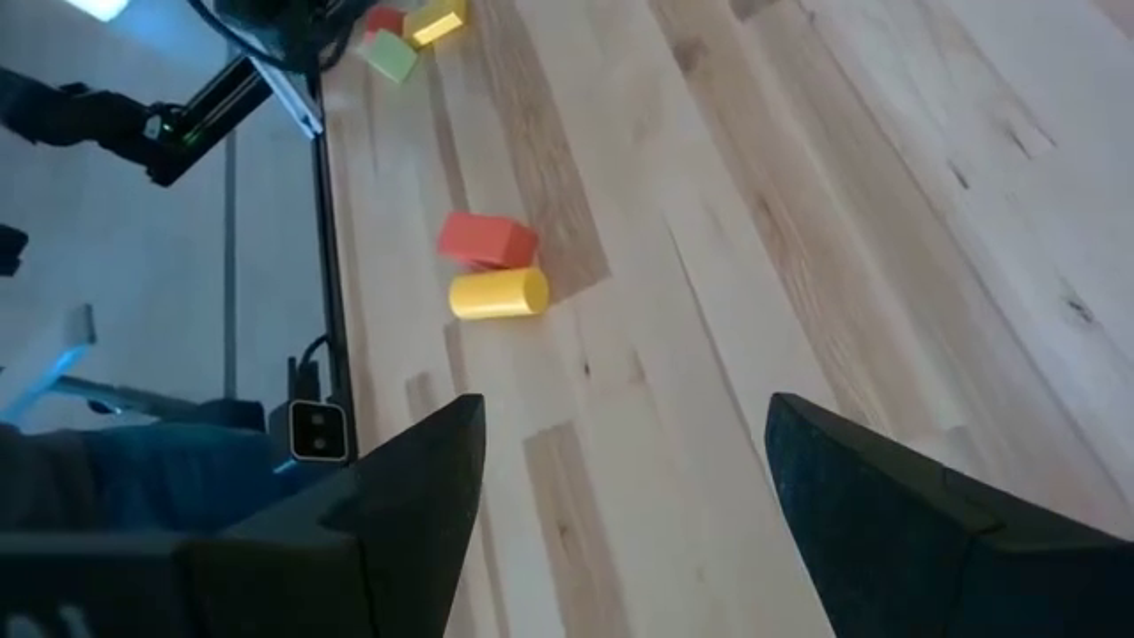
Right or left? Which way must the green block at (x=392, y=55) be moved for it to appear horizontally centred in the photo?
right
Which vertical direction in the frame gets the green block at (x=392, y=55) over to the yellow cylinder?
down
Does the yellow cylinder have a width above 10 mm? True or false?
true
